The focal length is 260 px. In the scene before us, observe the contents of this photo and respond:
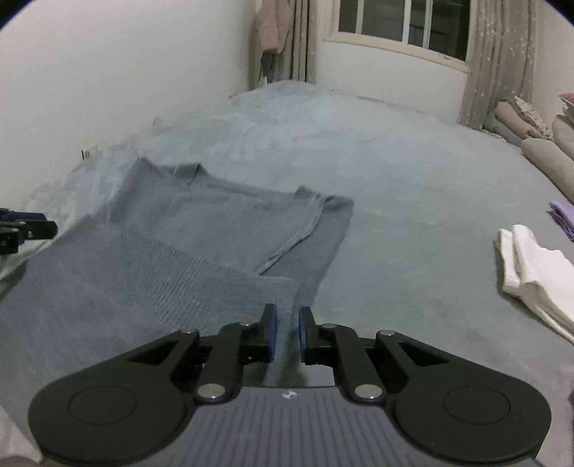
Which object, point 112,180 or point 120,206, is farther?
point 112,180

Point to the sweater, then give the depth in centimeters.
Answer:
(215,223), 26.0 centimeters

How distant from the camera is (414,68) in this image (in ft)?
5.458

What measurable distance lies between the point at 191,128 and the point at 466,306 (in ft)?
1.912

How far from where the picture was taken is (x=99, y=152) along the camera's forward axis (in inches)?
16.27

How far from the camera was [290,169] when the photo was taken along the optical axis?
36.9cm

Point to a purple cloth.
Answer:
(563, 217)

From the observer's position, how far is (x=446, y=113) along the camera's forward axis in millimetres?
1787

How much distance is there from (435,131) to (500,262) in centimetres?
65.4

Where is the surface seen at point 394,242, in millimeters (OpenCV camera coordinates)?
(107, -9, 259)

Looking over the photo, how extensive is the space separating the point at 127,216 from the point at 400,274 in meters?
0.278

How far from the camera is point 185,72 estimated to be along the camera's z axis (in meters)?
1.247

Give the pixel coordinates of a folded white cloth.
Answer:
(530, 272)

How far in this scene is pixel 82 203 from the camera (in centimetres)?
27.9

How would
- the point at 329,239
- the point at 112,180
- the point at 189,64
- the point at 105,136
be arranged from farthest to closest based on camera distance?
the point at 189,64
the point at 105,136
the point at 112,180
the point at 329,239

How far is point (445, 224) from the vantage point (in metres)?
0.293

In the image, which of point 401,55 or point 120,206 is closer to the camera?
point 120,206

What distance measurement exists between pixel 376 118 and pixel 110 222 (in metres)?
0.770

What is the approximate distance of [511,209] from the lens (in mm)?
363

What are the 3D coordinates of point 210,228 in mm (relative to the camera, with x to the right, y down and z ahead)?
(-74, -22, 253)
